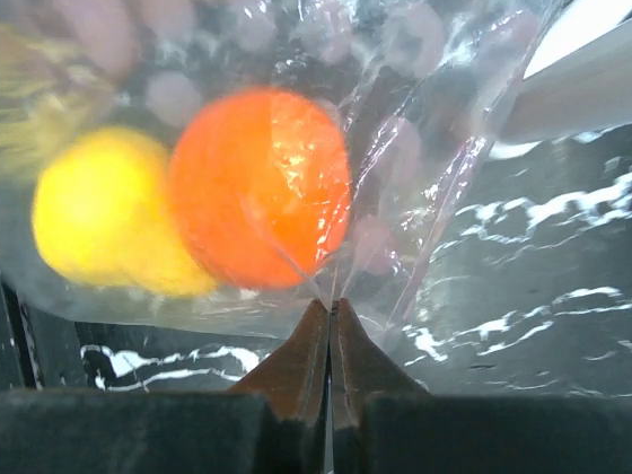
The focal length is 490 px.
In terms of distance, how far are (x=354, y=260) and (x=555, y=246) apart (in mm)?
114

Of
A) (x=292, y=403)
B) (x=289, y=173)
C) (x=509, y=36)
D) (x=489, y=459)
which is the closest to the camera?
(x=489, y=459)

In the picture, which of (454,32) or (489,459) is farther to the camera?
(454,32)

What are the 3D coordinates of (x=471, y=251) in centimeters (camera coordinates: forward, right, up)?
(27.2, 8.8, -0.8)

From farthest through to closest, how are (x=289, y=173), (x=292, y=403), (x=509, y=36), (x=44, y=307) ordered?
1. (x=44, y=307)
2. (x=509, y=36)
3. (x=289, y=173)
4. (x=292, y=403)

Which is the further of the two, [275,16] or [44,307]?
[44,307]

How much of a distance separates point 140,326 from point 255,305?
0.071 meters

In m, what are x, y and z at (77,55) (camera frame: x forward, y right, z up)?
(0.275, -0.131, 0.100)

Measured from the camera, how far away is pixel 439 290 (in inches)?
10.84

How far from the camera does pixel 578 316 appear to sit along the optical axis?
0.272 metres

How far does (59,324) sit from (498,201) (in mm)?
264

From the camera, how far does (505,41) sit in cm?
25.9

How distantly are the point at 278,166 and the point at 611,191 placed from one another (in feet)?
0.620

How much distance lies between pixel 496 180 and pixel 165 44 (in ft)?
0.646

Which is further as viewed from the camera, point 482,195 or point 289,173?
point 482,195

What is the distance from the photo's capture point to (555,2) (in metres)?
0.254

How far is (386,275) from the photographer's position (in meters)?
0.276

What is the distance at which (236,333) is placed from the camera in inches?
11.18

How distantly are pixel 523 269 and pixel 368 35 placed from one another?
15.5cm

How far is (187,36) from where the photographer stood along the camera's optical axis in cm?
27.1

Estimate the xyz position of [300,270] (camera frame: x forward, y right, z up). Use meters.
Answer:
(0.226, -0.007, -0.015)

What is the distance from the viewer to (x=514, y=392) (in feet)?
0.911

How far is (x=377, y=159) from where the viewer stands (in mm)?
266
